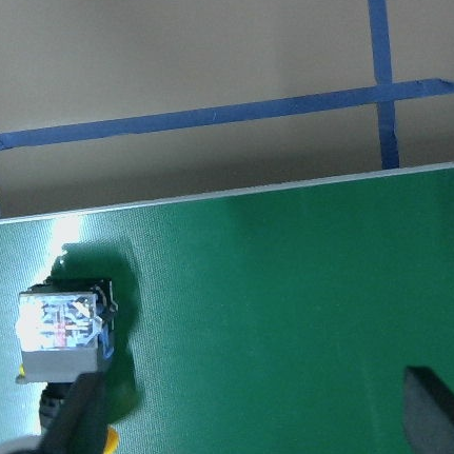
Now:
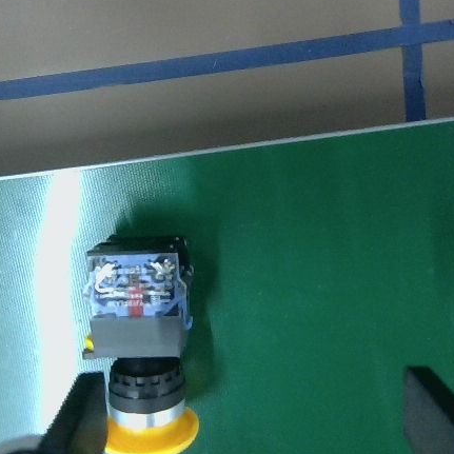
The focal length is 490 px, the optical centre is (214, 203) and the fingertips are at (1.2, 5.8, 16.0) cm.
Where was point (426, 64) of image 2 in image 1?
[398, 118]
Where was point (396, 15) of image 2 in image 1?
[371, 76]
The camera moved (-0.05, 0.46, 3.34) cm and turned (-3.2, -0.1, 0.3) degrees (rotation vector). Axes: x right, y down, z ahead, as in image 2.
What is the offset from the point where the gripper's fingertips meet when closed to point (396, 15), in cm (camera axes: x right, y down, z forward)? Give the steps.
In image 1: (371, 76)
Lens distortion: small
With the camera's turn undone = (371, 76) rotated by (3.2, 0.1, -0.3) degrees = (374, 45)
Shift in y = 45 − 15 = 30 px
Pixels from centre = 45 − 203 = -158 px
Depth = (focal length × move down − pixels from centre × move ahead) / shift = (490 × 0.46 − (-158) × 3.34) / 30 = (225.4 − (-527.72)) / 30 = 753.12 / 30 = 25.1 cm
Right of the camera = (x − centre x) × depth / focal length = (396 − 214) × 25.1 / 490 = 9.3 cm
Down from the camera = (y − centre y) × depth / focal length = (15 − 203) × 25.1 / 490 = -9.6 cm
Offset = (right, down, depth) − fingertips = (9.3, -9.6, 25.1) − (1.2, 5.8, 16.0) = (8.1, -15.4, 9.1) cm
Between the fingers? no
